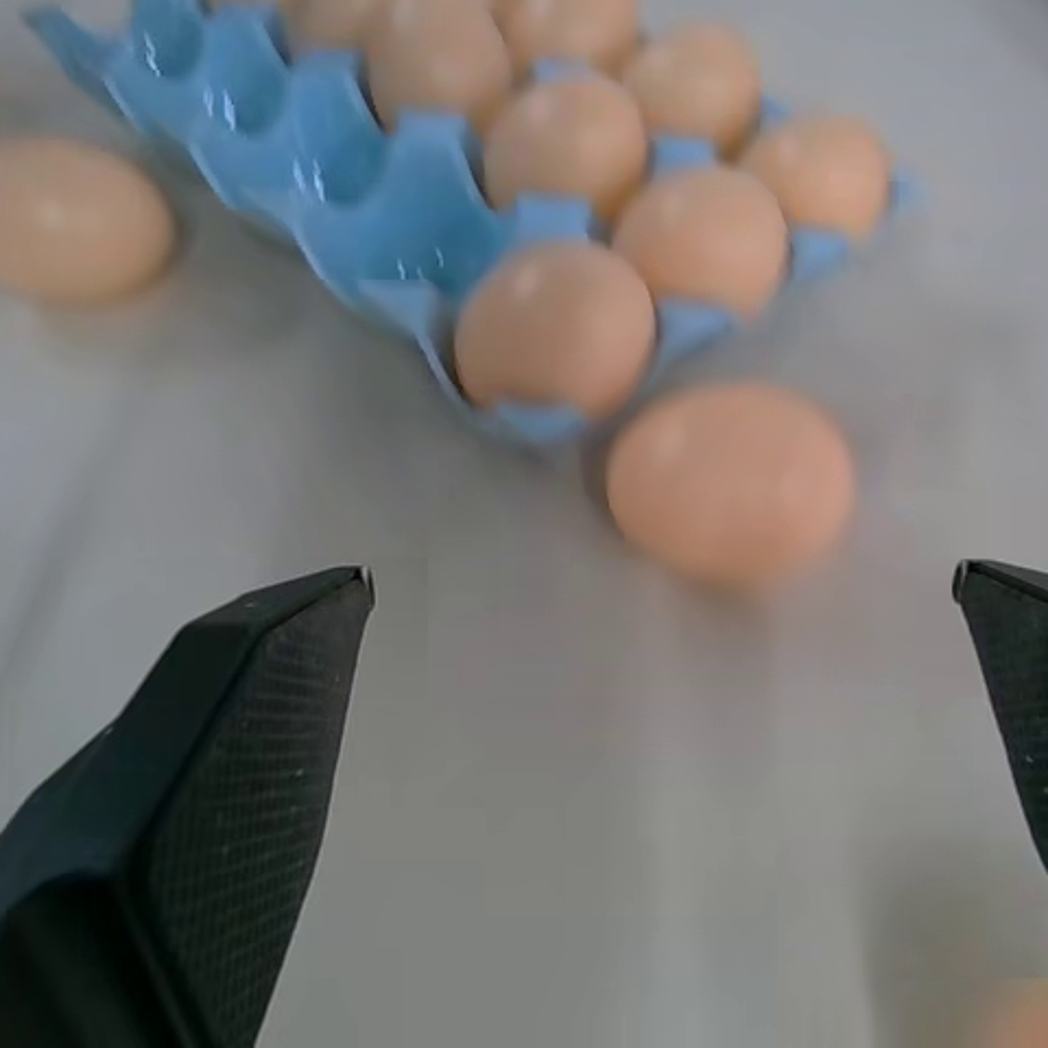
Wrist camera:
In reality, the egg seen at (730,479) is 2.2 inches wide.
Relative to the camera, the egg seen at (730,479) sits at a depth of 7.3 inches.
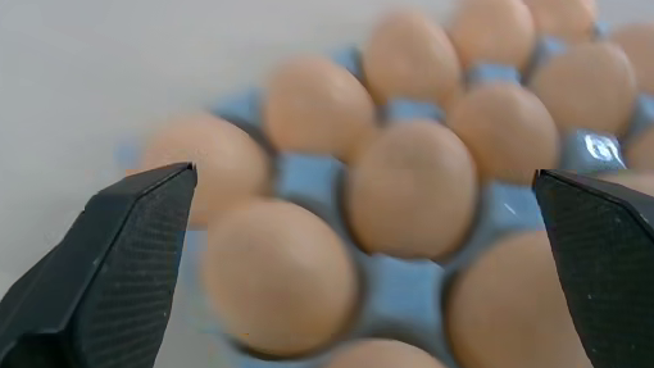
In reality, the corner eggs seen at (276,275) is 1.4 inches wide.
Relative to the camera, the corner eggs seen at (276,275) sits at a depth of 4.5 inches.
